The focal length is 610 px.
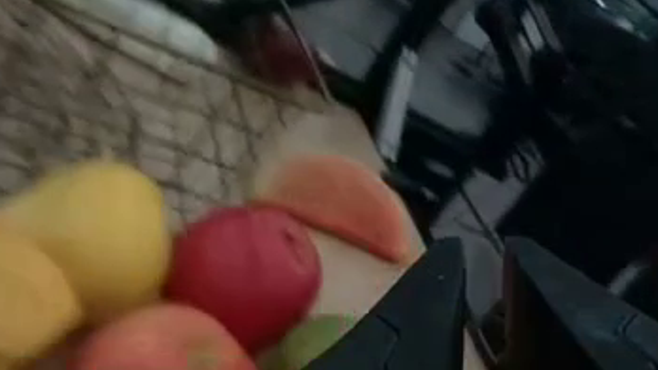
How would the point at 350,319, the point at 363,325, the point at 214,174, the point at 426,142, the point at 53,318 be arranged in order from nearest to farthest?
the point at 363,325
the point at 53,318
the point at 350,319
the point at 214,174
the point at 426,142

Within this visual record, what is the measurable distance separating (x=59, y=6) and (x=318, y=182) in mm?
261

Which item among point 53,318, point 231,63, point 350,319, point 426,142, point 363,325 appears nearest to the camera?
point 363,325

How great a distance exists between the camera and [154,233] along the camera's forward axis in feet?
0.992

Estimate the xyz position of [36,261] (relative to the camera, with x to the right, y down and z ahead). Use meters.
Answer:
(-0.107, 0.028, 0.250)

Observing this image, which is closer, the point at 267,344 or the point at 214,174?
the point at 267,344

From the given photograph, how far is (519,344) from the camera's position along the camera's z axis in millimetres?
90

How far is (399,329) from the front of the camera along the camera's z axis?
70 mm

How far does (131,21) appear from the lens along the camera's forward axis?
1.866 ft

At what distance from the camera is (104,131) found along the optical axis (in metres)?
0.441

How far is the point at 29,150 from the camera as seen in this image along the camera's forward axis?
1.255ft

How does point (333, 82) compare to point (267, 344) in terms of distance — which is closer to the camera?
point (267, 344)

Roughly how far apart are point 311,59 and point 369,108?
0.457ft

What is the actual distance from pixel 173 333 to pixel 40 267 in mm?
54

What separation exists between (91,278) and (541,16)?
0.841 metres

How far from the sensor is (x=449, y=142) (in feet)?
2.976

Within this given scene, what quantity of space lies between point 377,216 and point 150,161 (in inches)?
7.59

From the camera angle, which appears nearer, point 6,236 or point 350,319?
point 6,236

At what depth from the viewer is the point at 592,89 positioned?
0.823m

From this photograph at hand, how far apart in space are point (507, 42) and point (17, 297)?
0.844 m

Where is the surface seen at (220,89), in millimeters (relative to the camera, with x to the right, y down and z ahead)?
(-102, -94, 619)

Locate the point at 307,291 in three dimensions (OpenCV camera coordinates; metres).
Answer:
(-0.010, 0.056, 0.331)

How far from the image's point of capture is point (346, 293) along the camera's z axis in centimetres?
46.7
